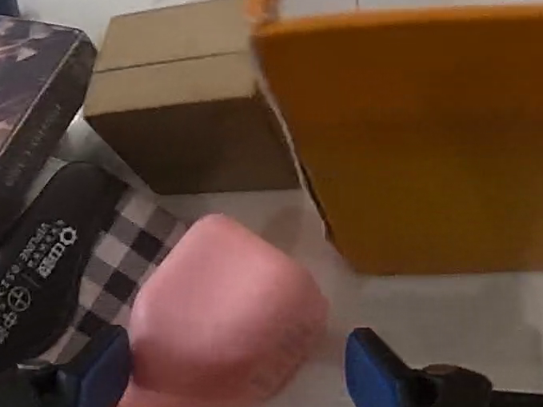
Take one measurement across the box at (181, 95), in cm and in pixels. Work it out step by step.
Actual span ≈ 6.7 cm
Edge pixels: (166, 8), (199, 192)
Span in pixels = √((199 − 166)² + (192 − 8)²) = 187 px
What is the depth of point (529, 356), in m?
0.162
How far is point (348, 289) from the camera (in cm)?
19.0
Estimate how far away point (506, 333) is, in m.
0.167
